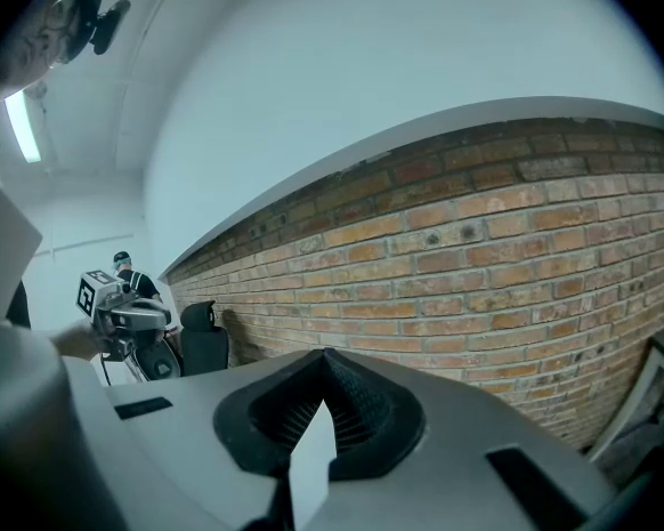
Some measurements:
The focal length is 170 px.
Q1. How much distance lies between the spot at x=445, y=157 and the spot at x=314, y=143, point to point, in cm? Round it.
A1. 31

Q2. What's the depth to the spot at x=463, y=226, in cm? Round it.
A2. 35

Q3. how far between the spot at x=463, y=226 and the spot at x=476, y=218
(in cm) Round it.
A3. 4

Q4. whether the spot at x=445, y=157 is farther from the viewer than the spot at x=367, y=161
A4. Nope

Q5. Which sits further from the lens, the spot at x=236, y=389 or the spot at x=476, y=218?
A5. spot at x=476, y=218

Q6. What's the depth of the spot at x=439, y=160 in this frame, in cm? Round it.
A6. 34

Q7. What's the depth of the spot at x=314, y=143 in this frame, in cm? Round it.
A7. 34

